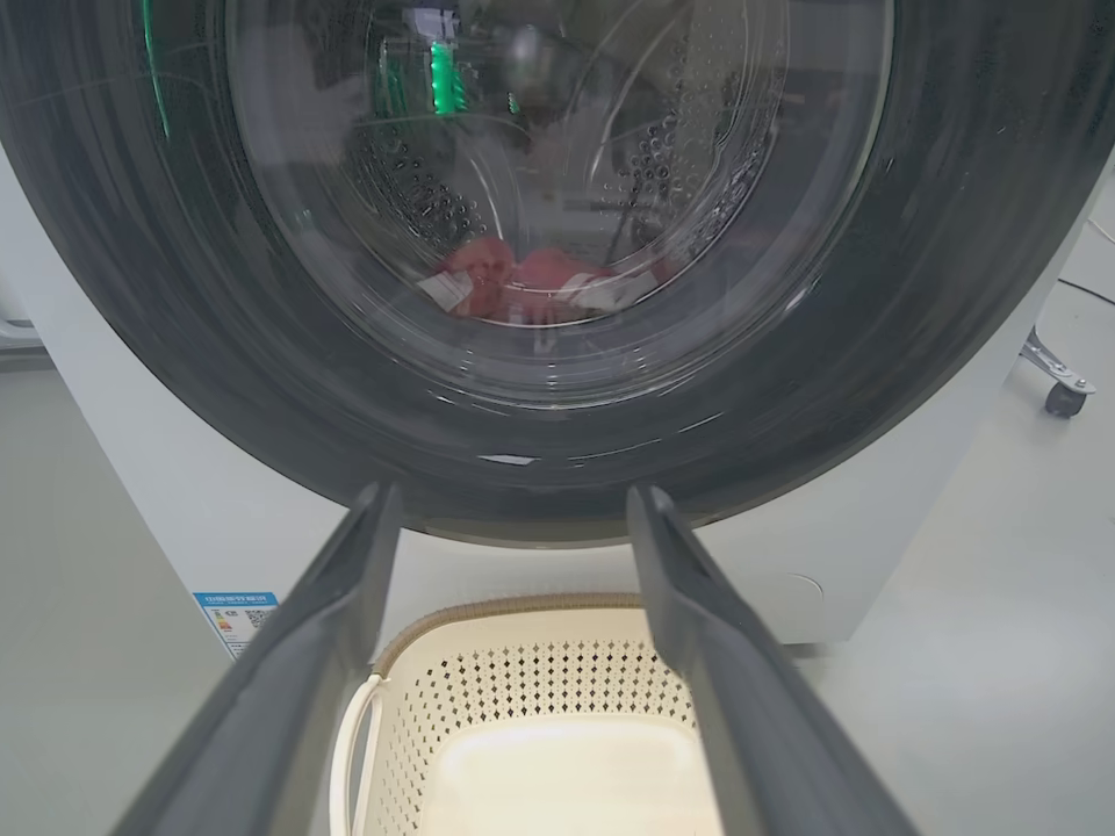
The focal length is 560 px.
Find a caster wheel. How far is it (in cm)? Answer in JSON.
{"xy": [1060, 394], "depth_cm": 85.0}
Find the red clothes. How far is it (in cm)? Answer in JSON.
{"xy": [526, 285], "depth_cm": 38.3}
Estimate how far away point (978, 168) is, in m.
0.236
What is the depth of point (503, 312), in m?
0.384
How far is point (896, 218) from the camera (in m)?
0.259
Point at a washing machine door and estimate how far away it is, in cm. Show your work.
Position in the image: (130, 289)
Endpoints: (71, 271), (1037, 271)
Size in pixels = 1037 - 71 = 966 px
Actual size ≈ 44.4 cm
Distance from the camera = focal length × actual size / size in pixels = 560 × 44.4 / 966 = 25.7 cm
